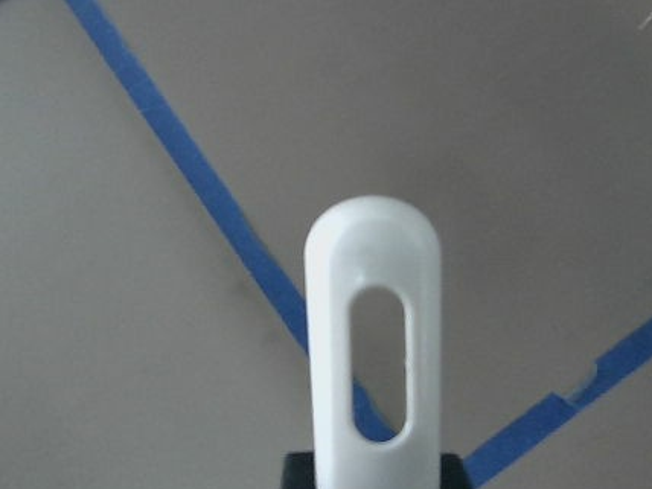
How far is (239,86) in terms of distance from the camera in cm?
25.4

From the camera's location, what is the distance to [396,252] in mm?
133

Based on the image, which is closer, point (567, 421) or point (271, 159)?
point (567, 421)

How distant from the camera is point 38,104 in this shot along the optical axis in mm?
256

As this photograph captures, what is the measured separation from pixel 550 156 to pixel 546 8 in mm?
56

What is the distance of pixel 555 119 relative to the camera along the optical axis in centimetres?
24.8

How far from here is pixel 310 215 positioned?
0.244 meters

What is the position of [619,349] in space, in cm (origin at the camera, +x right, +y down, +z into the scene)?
(9.6, 3.4, 23.1)

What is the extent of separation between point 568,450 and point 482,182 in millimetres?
92

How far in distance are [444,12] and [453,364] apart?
0.126 meters

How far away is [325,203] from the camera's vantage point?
0.802ft

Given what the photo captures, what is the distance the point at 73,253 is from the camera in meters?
0.244

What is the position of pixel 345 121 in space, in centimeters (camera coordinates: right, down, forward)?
(0.7, -4.4, 25.0)

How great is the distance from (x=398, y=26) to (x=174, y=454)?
16.8 cm

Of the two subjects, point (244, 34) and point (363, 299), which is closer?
point (363, 299)

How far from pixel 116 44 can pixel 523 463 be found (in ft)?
0.666

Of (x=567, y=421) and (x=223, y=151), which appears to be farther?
(x=223, y=151)

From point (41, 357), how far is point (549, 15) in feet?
0.703

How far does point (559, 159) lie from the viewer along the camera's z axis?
24.5 centimetres

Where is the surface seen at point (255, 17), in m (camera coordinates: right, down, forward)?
(-0.026, -0.083, 0.260)

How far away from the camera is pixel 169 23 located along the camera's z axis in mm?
261
